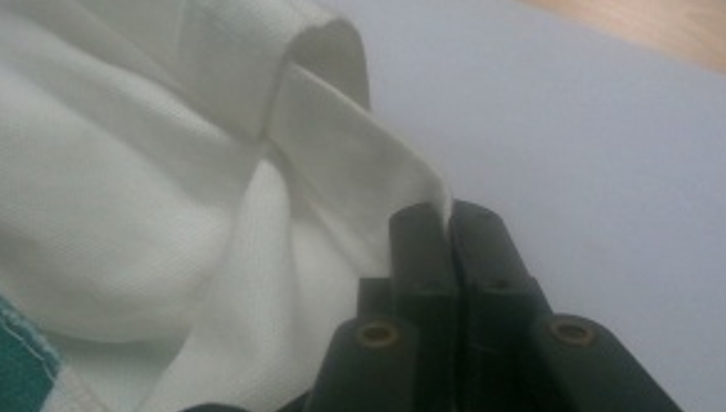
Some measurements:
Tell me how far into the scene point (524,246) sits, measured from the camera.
211 mm

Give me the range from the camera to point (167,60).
180 mm

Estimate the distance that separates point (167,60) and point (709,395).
218 mm

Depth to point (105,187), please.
185 mm

